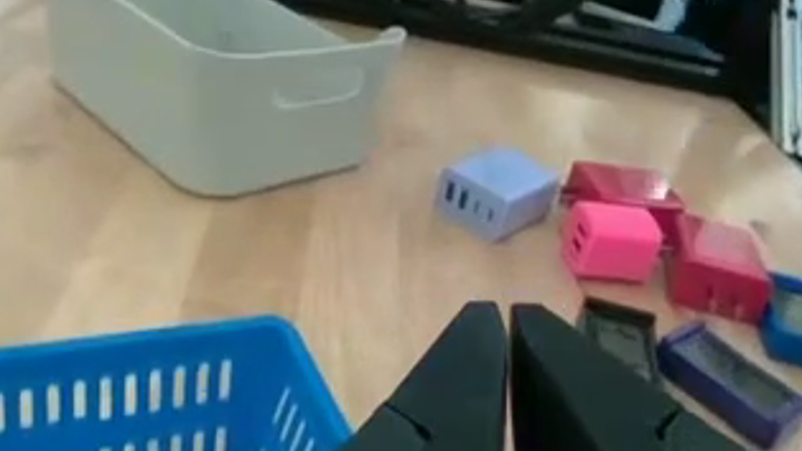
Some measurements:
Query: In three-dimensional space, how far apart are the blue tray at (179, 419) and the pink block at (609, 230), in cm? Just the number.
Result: 24.5
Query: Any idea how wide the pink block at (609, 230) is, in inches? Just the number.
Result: 2.0
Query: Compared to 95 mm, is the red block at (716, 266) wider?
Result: No
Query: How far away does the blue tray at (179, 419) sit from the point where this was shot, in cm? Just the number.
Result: 25.6
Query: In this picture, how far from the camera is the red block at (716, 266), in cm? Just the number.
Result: 42.1
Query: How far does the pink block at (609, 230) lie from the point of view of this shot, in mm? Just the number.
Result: 424
